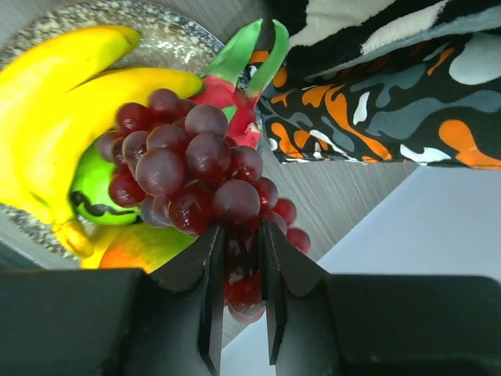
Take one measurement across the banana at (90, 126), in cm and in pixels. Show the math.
Real size: about 12.7 cm
Edges: (28, 189), (148, 68)
Size in the image = sqrt((148 - 28)^2 + (189 - 68)^2) = 170 px
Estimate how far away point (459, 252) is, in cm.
46.2
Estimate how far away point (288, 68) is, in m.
0.299
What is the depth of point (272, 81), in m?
0.305
